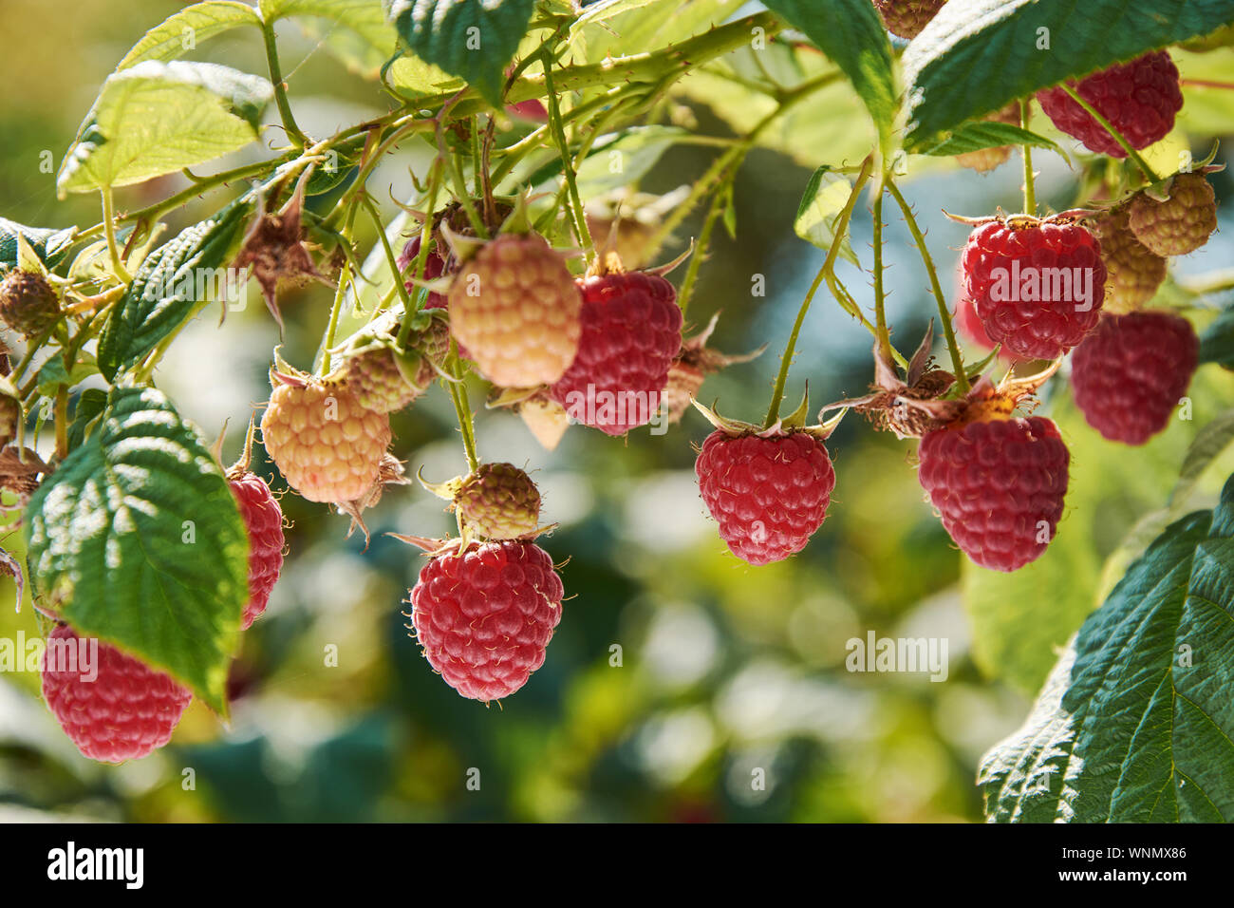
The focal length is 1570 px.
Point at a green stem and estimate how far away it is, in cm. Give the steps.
Pixel: (814, 290)
Edges: (763, 425), (871, 156)
Size in the image = sqrt((871 - 763)**2 + (425 - 156)**2) = 290 px
Real size ~ 4.2 cm
Distance from the camera = focal length * real size / size in the image = 1570 * 4.2 / 290 = 22.7 cm
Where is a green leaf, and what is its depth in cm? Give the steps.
Pixel: (144, 543)
Edges: (112, 393), (214, 709)
Size in the image = sqrt((214 - 112)**2 + (709 - 393)**2) = 332 px
Real size ~ 4.0 cm
Distance from the camera = focal length * real size / size in the image = 1570 * 4.0 / 332 = 18.9 cm
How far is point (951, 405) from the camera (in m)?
0.25
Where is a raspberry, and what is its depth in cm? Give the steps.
Pixel: (621, 351)
Edges: (599, 427), (645, 272)
Size in the image = sqrt((645 - 599)**2 + (427 - 272)**2) = 162 px
Real size ~ 2.3 cm
Distance from the camera = focal length * real size / size in the image = 1570 * 2.3 / 162 = 22.3 cm
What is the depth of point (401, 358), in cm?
20.7
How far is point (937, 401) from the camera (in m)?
0.24
